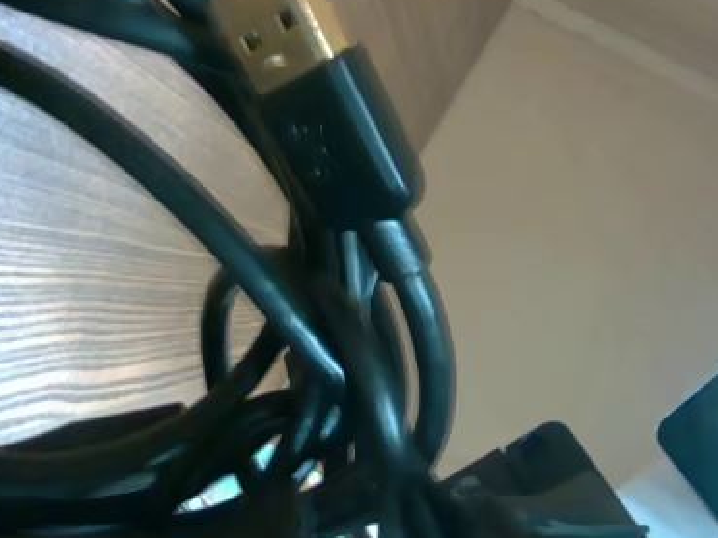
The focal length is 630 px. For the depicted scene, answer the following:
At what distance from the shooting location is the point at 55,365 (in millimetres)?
414

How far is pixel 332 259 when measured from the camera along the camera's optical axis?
111mm

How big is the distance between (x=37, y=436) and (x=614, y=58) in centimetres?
83.7

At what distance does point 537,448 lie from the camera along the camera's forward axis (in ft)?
0.583

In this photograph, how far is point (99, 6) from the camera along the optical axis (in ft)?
0.323

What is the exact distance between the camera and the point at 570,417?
2.756 feet

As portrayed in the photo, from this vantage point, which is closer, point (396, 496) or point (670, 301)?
point (396, 496)

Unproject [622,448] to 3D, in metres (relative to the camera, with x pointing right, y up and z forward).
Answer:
(0.358, -0.243, 0.823)

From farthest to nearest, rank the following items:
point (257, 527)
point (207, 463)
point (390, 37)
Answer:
1. point (390, 37)
2. point (207, 463)
3. point (257, 527)

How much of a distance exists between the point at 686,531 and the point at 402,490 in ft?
0.369

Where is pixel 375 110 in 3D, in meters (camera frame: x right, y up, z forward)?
(0.003, 0.025, 0.101)

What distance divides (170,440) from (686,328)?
2.792 feet

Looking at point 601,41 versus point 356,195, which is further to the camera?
point 601,41

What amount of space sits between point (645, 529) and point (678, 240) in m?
0.782

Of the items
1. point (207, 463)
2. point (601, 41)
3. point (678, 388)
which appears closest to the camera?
point (207, 463)

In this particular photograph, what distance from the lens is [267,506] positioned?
0.081m

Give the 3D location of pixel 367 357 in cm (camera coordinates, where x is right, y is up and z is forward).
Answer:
(0.2, -1.5, 10.8)

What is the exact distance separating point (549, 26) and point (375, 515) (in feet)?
3.030

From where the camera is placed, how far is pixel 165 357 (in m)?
0.549

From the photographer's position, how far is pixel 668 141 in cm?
84.8

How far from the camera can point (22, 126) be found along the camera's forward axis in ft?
0.960

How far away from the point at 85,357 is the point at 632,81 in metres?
0.784

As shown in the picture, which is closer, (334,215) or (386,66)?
(334,215)
